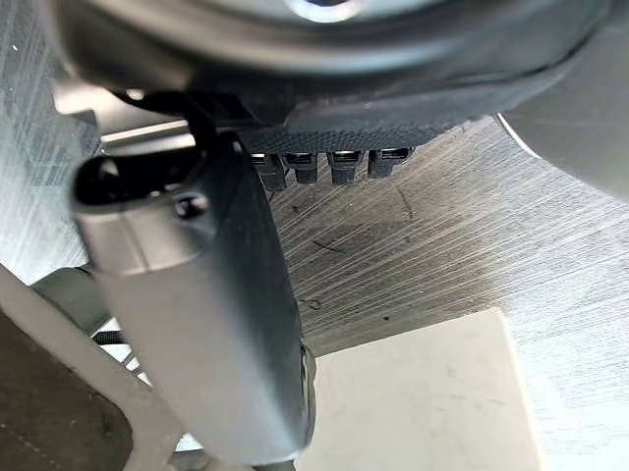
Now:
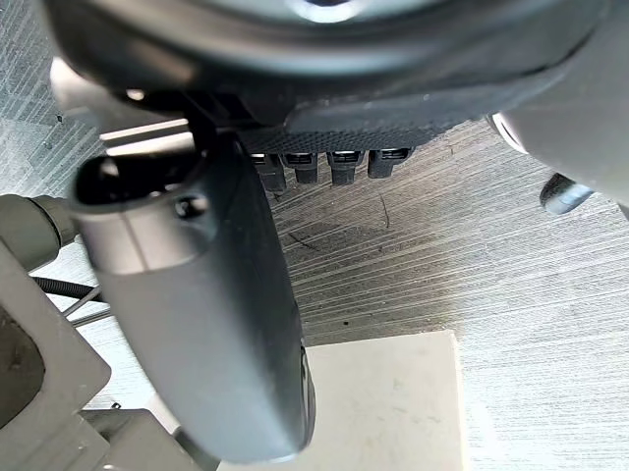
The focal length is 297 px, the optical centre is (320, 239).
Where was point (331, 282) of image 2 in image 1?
[364, 280]
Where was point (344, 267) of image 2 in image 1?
[374, 264]
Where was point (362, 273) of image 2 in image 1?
[393, 266]
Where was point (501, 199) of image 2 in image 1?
[525, 167]
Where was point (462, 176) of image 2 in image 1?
[479, 151]
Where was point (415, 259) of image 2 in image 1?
[445, 243]
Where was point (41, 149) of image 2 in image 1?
hidden
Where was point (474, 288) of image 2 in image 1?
[513, 262]
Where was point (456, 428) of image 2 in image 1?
[521, 407]
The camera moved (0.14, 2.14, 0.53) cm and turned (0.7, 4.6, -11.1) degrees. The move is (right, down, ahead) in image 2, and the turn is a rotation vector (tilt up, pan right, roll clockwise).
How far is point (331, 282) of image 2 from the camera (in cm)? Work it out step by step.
Same point in image 1: (364, 280)
Lens distortion: small
With the camera's turn undone = (364, 280) rotated by (-0.7, -4.6, 11.1) degrees = (331, 289)
Parallax in y = 289 - 282 = 7 px, too small to triangulate
Estimated depth ≈ 84.2 cm
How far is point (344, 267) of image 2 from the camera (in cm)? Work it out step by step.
Same point in image 1: (374, 264)
Lens distortion: small
With the camera's turn undone = (374, 264) rotated by (-0.7, -4.6, 11.1) degrees = (344, 275)
Parallax in y = 275 - 267 = 8 px, too small to triangulate
Estimated depth ≈ 80.6 cm
